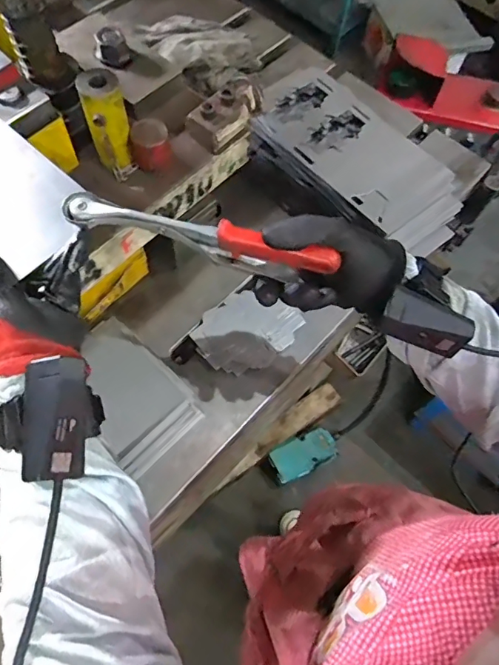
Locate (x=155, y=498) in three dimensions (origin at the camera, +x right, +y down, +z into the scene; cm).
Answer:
(-10.0, 17.7, 51.3)

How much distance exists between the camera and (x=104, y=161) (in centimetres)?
52.4

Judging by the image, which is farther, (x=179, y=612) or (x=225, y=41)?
(x=179, y=612)

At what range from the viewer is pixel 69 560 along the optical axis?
28.1 centimetres

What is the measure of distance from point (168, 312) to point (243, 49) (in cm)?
46.0

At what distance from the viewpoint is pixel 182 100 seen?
0.58 metres

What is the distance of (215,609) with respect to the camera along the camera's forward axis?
1.26 metres

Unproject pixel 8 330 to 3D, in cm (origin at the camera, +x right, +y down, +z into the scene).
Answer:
(-15.6, -0.1, 31.0)

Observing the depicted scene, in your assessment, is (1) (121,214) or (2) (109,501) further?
(1) (121,214)

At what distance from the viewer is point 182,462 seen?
0.54m

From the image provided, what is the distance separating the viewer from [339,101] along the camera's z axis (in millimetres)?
675

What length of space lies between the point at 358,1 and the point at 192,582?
259.9 centimetres

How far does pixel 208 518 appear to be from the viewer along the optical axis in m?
1.36

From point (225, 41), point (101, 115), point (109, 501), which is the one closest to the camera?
point (109, 501)

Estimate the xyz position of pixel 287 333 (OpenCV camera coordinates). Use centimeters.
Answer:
(4.7, 0.1, 59.3)

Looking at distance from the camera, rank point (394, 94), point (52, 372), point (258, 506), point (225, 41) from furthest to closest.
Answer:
1. point (258, 506)
2. point (394, 94)
3. point (225, 41)
4. point (52, 372)

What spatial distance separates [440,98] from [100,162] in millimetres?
927

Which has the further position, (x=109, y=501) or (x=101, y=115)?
(x=101, y=115)

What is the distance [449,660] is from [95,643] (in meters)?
0.18

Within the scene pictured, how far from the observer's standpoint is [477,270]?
72.85 inches

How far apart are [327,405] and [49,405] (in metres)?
1.24

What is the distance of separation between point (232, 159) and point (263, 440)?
997 millimetres

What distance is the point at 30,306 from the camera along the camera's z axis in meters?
0.34
